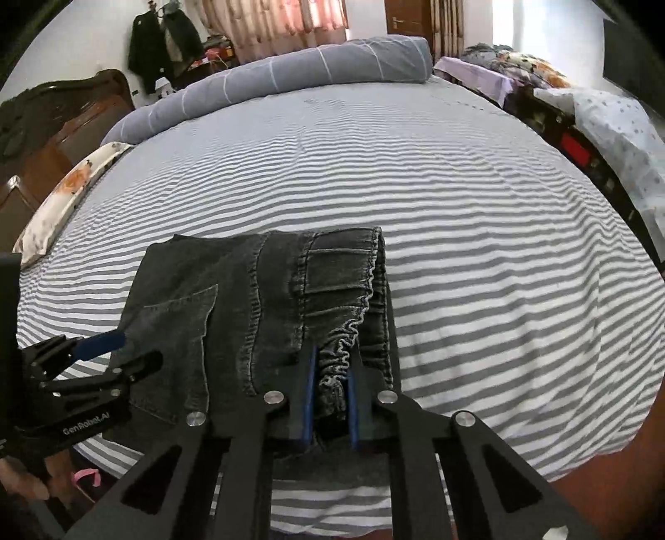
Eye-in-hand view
Prompt: Which is closer to the camera if you compare the spot at x=406, y=305 and the spot at x=131, y=259?
Response: The spot at x=406, y=305

Prompt: Would you say the spot at x=489, y=162 lies more than 0.5 m from where the camera is?
Response: Nope

Prompt: Who is nearer to the camera, the spot at x=287, y=373 or the spot at x=462, y=186?
Response: The spot at x=287, y=373

